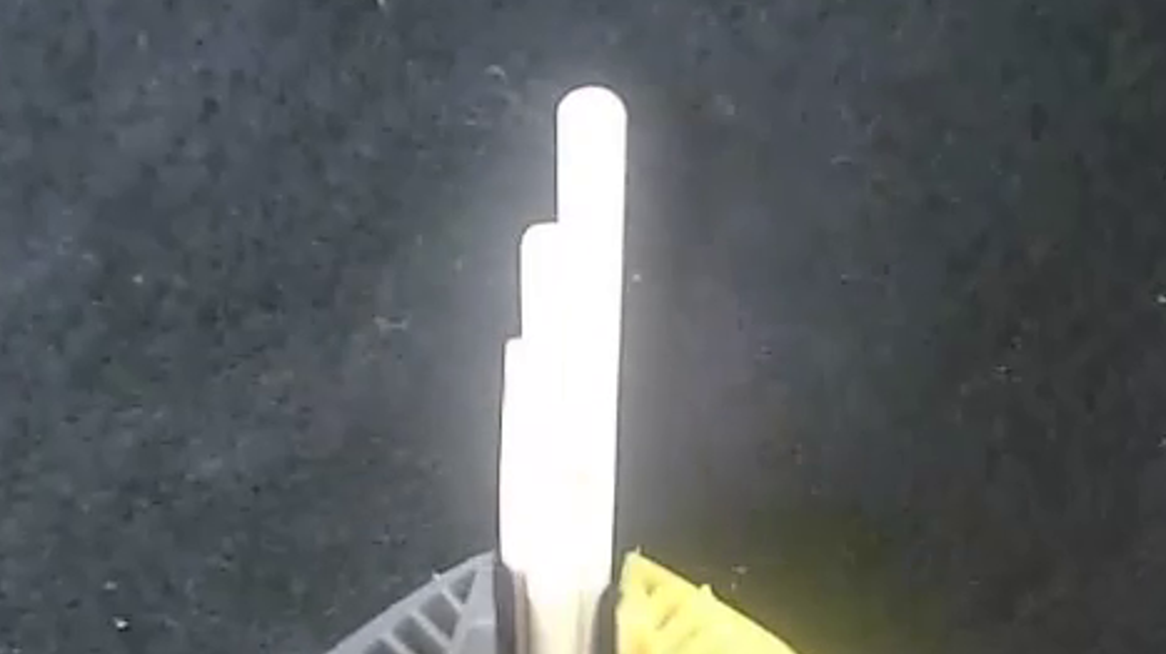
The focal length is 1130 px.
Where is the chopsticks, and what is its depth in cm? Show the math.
Pixel: (575, 345)
Edges: (501, 563), (613, 567)
Size in the image = sqrt((613 - 501)^2 + (567 - 563)^2) = 112 px
Actual size: about 1.2 cm
Distance from the camera = focal length * actual size / size in the image = 1130 * 1.2 / 112 = 12.1 cm
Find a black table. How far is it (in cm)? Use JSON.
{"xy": [1122, 220], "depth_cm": 12.9}
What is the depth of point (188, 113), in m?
0.115
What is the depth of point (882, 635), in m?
0.145
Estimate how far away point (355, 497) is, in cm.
13.1
